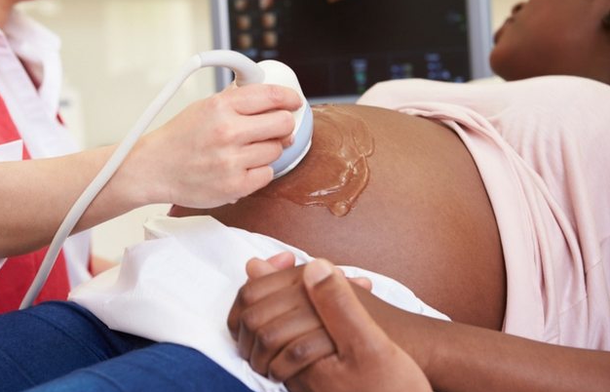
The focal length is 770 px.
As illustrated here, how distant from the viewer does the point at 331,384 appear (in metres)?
0.59

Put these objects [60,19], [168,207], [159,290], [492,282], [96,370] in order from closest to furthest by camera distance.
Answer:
[96,370] → [159,290] → [492,282] → [168,207] → [60,19]

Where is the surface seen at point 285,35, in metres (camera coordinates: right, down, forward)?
(-0.05, -0.37, 1.80)

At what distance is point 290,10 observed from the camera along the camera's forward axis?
180 centimetres

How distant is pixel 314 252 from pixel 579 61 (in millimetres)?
633

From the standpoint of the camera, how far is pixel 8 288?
1129 mm

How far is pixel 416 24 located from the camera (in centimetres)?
188

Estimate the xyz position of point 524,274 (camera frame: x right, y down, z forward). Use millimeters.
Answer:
(234, 83, 824)

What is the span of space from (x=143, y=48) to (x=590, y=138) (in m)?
1.89

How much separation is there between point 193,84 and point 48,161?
1.82 m

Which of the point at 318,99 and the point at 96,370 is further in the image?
the point at 318,99

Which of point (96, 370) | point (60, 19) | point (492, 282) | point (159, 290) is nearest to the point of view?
point (96, 370)

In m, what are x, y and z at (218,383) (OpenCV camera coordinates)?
(-0.07, 0.15, 0.61)

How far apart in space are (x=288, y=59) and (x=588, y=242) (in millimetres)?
1097

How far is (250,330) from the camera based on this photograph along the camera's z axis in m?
0.61

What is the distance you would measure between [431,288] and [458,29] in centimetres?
126

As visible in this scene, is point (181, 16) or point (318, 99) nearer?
point (318, 99)

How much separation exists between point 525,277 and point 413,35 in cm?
117

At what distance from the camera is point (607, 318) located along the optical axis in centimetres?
83

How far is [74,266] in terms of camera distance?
4.41 feet

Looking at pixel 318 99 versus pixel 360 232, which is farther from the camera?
pixel 318 99

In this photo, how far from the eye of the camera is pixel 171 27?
8.34 ft

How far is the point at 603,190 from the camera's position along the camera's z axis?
880mm
